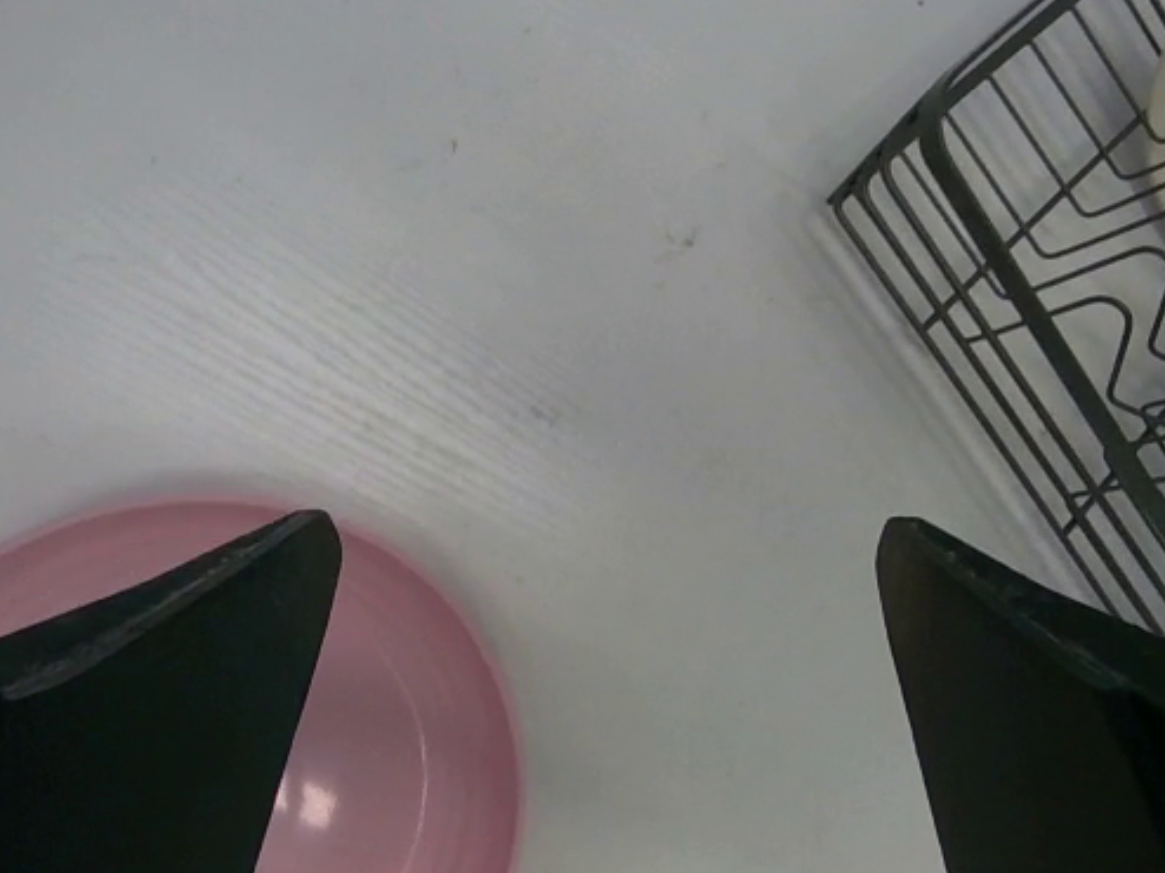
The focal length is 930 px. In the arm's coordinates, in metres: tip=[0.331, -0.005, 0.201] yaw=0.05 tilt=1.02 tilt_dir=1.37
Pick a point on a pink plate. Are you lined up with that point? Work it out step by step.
Pink plate: pixel (345, 765)
Spot straight below the gripper: (432, 519)
Error right in the image ≈ -0.027 m
Error up in the image ≈ -0.082 m
Image right, in the arm's axes = (cos(yaw), sin(yaw)) = (cos(0.05), sin(0.05)) = (0.999, 0.050)
Image up, in the arm's axes = (-sin(yaw), cos(yaw)) = (-0.050, 0.999)
Move = error right × image right + error up × image up = -0.027 × (0.999, 0.050) + (-0.082) × (-0.050, 0.999) = (-0.023, -0.083) m
Goal = tip + move = (0.331, -0.005) + (-0.023, -0.083) = (0.308, -0.088) m
Length of the move = √((-0.023)² + (-0.083)²) = 0.086 m
Lined up (within 0.02 m)? 0.086 ≥ 0.02, so no
